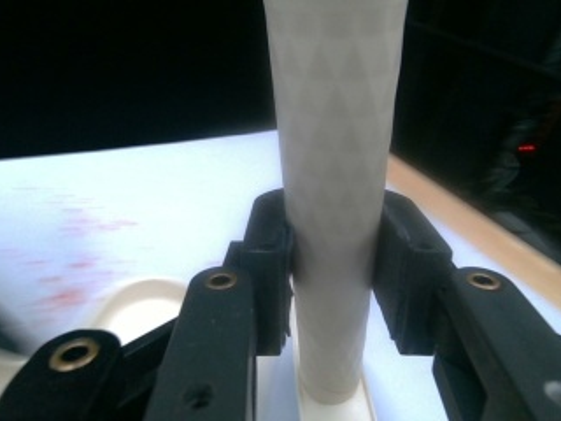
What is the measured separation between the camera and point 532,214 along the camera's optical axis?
5.542 ft

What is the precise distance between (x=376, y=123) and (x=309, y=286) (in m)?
0.045

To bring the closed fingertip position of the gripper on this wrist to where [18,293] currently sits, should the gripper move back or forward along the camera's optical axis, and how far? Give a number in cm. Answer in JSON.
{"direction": "forward", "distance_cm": 13.1}

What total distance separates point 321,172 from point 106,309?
0.650 ft

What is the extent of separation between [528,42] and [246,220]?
1.338 m

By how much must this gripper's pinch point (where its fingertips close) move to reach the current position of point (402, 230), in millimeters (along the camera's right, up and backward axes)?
(12, 2, 32)

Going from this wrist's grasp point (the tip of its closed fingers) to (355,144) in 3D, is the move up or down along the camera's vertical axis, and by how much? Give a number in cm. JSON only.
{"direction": "up", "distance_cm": 1.9}

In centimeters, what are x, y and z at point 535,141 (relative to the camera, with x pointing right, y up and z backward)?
(113.4, 30.8, -162.8)

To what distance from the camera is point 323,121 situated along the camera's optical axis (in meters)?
0.070

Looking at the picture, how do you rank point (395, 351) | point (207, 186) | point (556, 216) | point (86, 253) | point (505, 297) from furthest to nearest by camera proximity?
point (556, 216)
point (207, 186)
point (86, 253)
point (395, 351)
point (505, 297)

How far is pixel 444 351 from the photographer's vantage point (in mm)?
73

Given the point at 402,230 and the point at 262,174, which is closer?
the point at 402,230

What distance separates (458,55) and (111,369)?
1.313m

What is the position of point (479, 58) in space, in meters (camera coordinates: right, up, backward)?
(0.556, 0.424, -1.030)

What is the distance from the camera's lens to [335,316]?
0.100 metres

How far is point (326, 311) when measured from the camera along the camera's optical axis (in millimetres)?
99

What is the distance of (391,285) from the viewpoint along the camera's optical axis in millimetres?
82

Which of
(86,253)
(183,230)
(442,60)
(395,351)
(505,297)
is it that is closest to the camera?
(505,297)

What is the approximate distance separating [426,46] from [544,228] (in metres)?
1.028

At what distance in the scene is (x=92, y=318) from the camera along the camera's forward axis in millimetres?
224

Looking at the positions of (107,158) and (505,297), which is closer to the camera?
(505,297)

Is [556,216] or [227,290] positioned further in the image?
[556,216]

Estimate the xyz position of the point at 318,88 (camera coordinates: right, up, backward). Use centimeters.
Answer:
(0.7, 2.1, -6.7)

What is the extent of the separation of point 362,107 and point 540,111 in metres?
1.910

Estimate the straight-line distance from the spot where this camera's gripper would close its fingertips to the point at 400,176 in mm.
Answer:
404

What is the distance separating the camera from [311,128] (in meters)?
0.072

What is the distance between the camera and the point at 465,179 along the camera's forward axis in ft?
4.790
